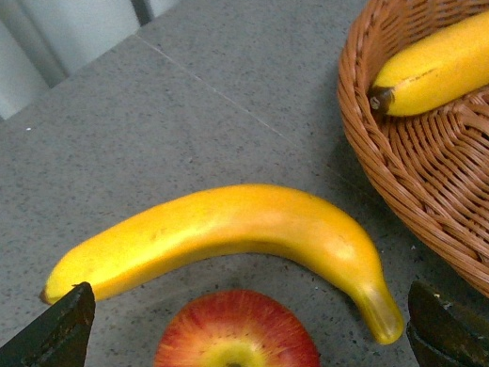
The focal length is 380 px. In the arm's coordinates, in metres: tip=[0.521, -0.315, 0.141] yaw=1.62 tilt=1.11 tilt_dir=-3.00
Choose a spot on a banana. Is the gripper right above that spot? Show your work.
Banana: pixel (465, 57)
Going straight down, the gripper lands at: (255, 333)
Error right in the picture: about 0.127 m
Error up in the picture: about 0.151 m
Picture right, in the arm's axes = (cos(yaw), sin(yaw)) = (cos(1.62), sin(1.62)) = (-0.049, 0.999)
Picture up, in the arm's axes = (-sin(yaw), cos(yaw)) = (-0.999, -0.049)
Move = error right * picture right + error up * picture up = 0.127 * (-0.049, 0.999) + 0.151 * (-0.999, -0.049) = (-0.157, 0.119) m
Goal = tip + move = (0.521, -0.315) + (-0.157, 0.119) = (0.364, -0.196) m
Length of the move = sqrt((-0.157)^2 + 0.119^2) = 0.197 m
Lined up (within 0.02 m)? 0.197 >= 0.02, so no
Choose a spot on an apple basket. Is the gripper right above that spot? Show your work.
Apple basket: pixel (437, 164)
Going straight down, the gripper lands at: (255, 333)
Error right in the picture: about 0.112 m
Error up in the picture: about 0.109 m
Picture right, in the arm's axes = (cos(yaw), sin(yaw)) = (cos(1.62), sin(1.62)) = (-0.049, 0.999)
Picture up, in the arm's axes = (-sin(yaw), cos(yaw)) = (-0.999, -0.049)
Move = error right * picture right + error up * picture up = 0.112 * (-0.049, 0.999) + 0.109 * (-0.999, -0.049) = (-0.114, 0.107) m
Goal = tip + move = (0.521, -0.315) + (-0.114, 0.107) = (0.407, -0.208) m
Length of the move = sqrt((-0.114)^2 + 0.107^2) = 0.156 m
Lined up (within 0.02 m)? 0.156 >= 0.02, so no
